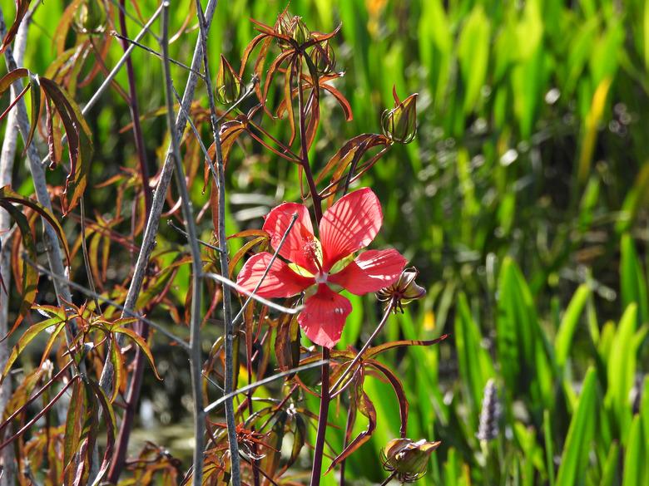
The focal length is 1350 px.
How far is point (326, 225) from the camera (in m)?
1.33
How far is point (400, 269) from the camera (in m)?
1.30
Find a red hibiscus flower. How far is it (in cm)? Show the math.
Location: (324, 261)
Edges: (260, 296), (382, 219)
Apparent size = sqrt((382 - 260)^2 + (296 - 219)^2) = 144 px
Real size ≈ 14.1 cm
Distance from the camera = focal length * real size / apparent size = 1350 * 14.1 / 144 = 132.2 cm
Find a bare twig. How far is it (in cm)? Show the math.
Location: (111, 303)
Edges: (22, 257), (187, 345)
Apparent size = sqrt((187 - 22)^2 + (345 - 257)^2) = 187 px
Real size ≈ 17.5 cm
Distance from the camera = focal length * real size / apparent size = 1350 * 17.5 / 187 = 126.3 cm
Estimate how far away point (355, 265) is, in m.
1.32
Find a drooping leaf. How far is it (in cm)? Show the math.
Location: (74, 141)
Edges: (56, 83), (77, 203)
Apparent size = sqrt((77 - 56)^2 + (203 - 83)^2) = 122 px
Real size ≈ 12.2 cm
Distance from the camera = focal length * real size / apparent size = 1350 * 12.2 / 122 = 135.0 cm
